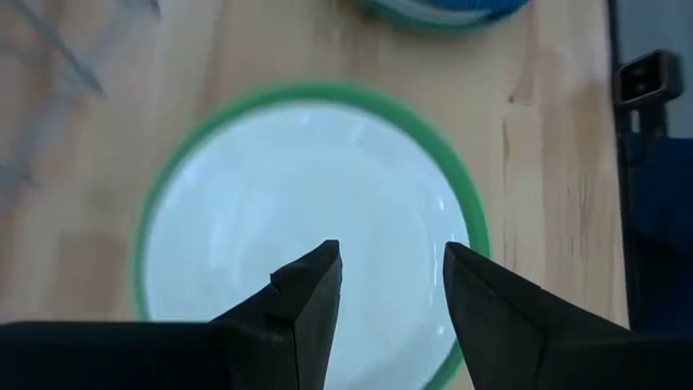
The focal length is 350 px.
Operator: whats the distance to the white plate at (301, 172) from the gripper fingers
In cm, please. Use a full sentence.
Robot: The white plate at (301, 172) is located 16.1cm from the end effector's fingertips.
